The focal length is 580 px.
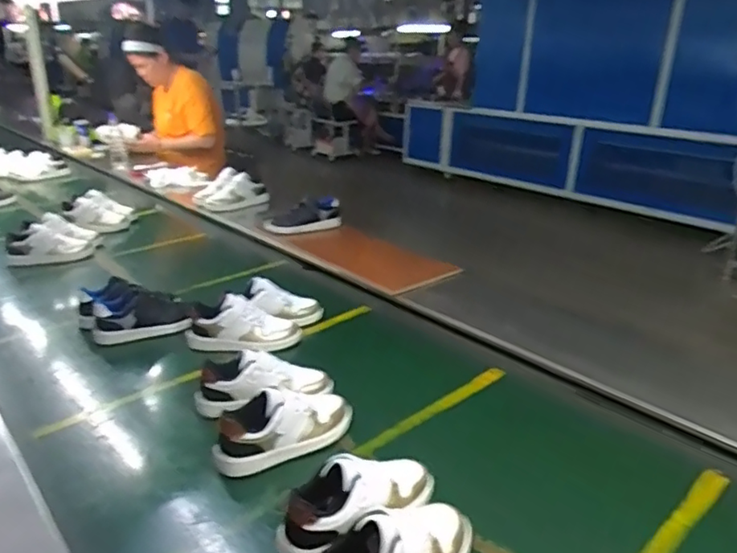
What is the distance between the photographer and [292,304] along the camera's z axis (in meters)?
1.17

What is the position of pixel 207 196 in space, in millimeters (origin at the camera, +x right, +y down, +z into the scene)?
(-530, -262, 1890)

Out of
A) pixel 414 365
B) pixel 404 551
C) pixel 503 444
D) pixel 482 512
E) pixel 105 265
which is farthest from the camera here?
pixel 105 265

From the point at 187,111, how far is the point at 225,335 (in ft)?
6.12

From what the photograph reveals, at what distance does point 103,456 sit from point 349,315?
1.840 ft

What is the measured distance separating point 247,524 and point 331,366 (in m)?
0.49

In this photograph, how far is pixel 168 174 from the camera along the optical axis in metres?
2.26

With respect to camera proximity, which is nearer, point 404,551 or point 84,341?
point 404,551

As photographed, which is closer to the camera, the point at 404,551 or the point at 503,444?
the point at 404,551

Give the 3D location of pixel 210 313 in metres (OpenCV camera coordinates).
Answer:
(-0.294, 0.068, 1.071)

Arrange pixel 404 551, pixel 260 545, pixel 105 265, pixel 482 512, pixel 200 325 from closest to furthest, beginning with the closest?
pixel 404 551, pixel 260 545, pixel 482 512, pixel 200 325, pixel 105 265

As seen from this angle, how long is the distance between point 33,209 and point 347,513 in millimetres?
2083

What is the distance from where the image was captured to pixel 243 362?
88.8 centimetres

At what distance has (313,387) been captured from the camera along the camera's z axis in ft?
3.04

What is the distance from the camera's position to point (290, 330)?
1.12 metres

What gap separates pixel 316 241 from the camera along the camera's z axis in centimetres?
157.3

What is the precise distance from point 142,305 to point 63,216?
69.2 cm

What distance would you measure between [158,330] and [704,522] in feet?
3.06

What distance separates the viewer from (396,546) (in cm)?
58.2

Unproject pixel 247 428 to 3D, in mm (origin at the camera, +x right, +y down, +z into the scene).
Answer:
(-167, 207, 790)

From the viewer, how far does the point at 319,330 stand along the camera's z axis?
1.16m

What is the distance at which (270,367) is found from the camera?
0.91m

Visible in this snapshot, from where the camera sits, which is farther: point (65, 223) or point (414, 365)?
point (65, 223)
